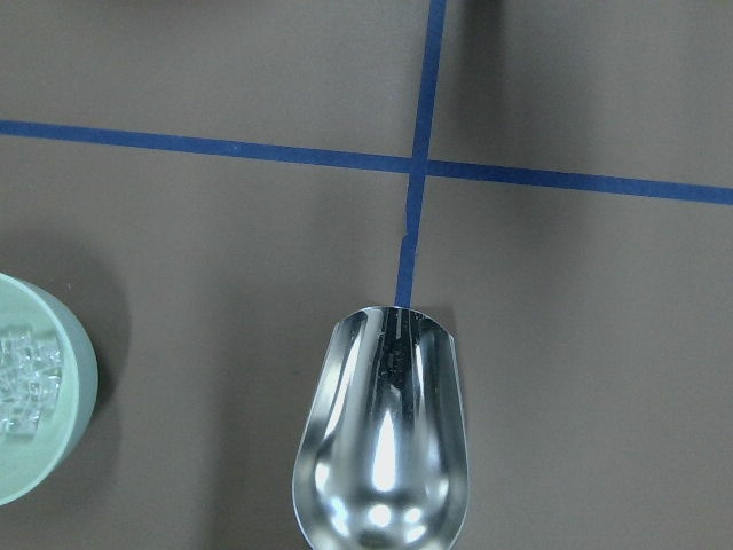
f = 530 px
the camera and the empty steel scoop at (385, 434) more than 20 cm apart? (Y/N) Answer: Y
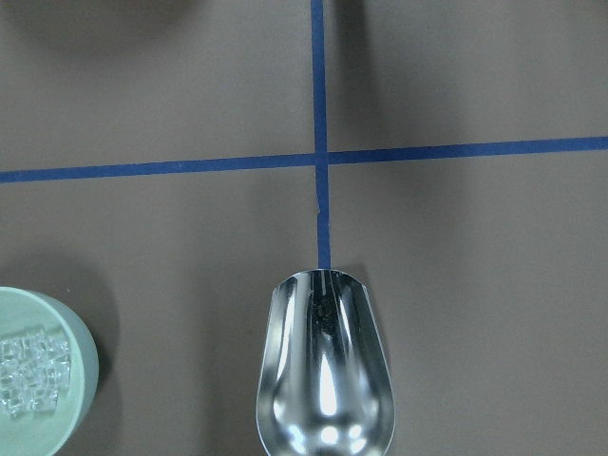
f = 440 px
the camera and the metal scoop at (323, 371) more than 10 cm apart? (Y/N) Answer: Y
